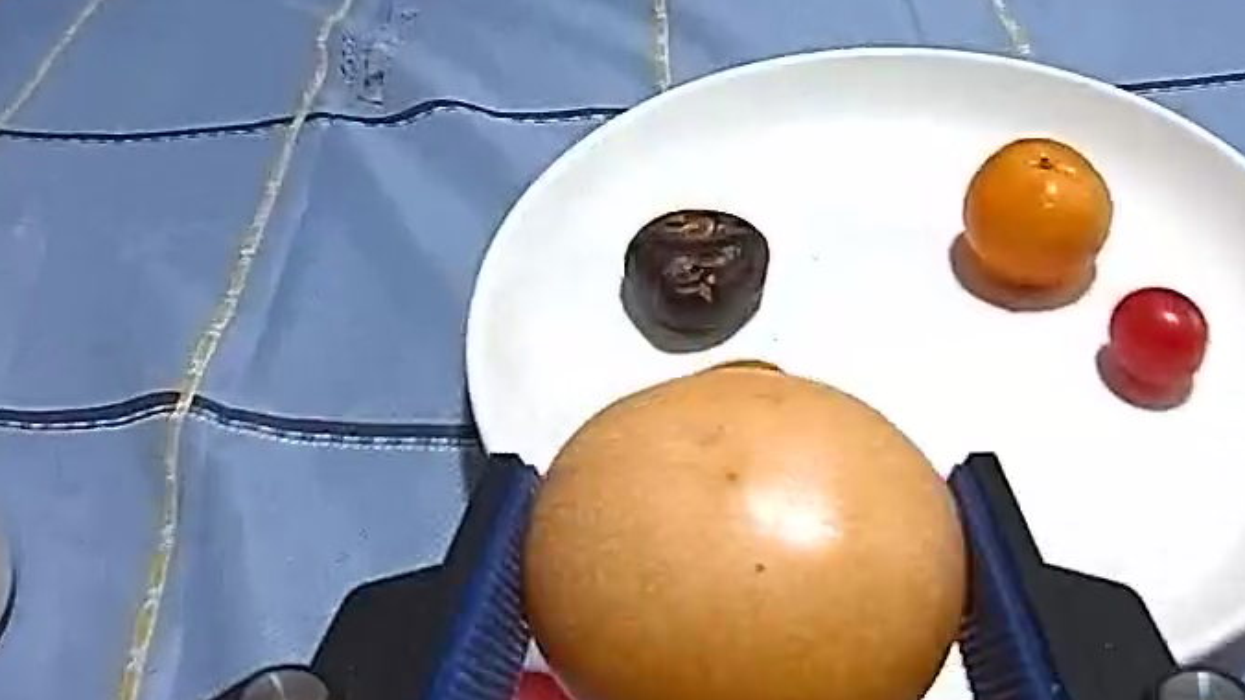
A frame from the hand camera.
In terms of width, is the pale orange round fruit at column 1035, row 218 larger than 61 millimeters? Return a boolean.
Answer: False
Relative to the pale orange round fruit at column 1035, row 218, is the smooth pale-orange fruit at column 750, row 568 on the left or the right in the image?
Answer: Left
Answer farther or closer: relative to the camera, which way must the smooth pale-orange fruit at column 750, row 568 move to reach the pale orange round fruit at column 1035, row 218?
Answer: Farther
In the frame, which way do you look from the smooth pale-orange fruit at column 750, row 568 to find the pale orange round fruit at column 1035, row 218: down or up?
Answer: Up
